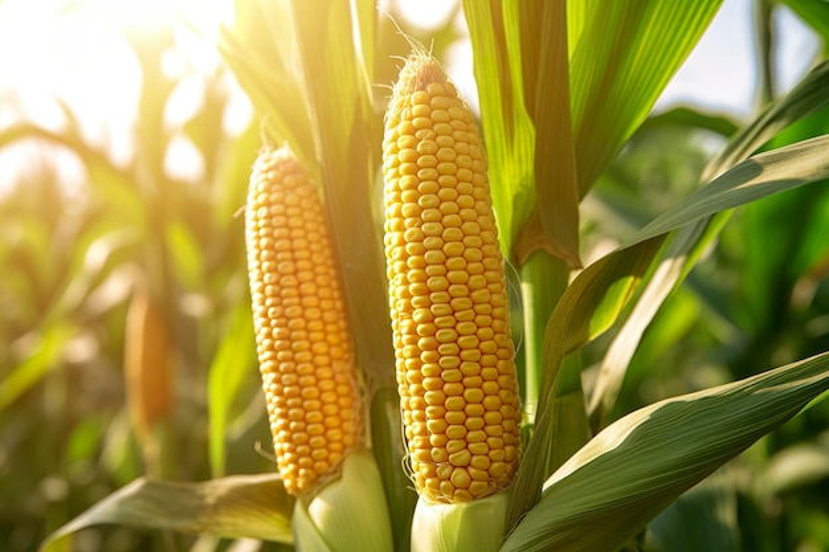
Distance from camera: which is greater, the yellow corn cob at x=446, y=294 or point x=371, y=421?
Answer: Point x=371, y=421, I'd say.
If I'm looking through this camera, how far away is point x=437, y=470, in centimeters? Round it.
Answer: That's 49 cm.
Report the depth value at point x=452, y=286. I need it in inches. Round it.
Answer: 19 in or so.
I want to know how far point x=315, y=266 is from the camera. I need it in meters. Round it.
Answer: 0.55 m from the camera.
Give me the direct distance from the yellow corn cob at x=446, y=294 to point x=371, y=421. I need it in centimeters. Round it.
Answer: Around 10 cm.
